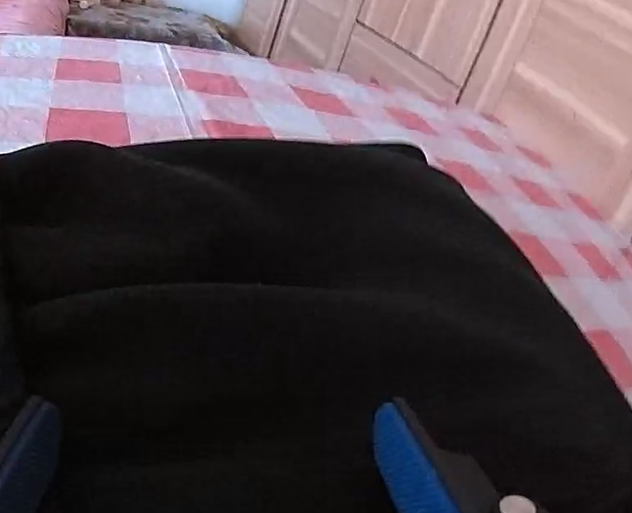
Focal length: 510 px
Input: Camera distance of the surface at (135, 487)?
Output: 0.097 m.
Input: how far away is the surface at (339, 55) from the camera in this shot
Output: 1.153 m.
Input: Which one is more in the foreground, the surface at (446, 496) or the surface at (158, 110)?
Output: The surface at (446, 496).
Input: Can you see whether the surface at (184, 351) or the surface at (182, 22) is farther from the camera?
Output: The surface at (182, 22).
